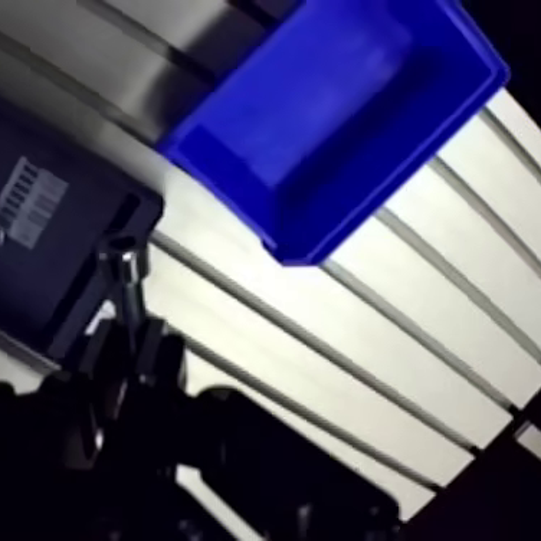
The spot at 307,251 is 0.060 metres above the table.
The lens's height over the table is 0.336 metres.
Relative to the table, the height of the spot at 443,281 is 0.000 metres.
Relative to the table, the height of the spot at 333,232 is 0.065 metres.
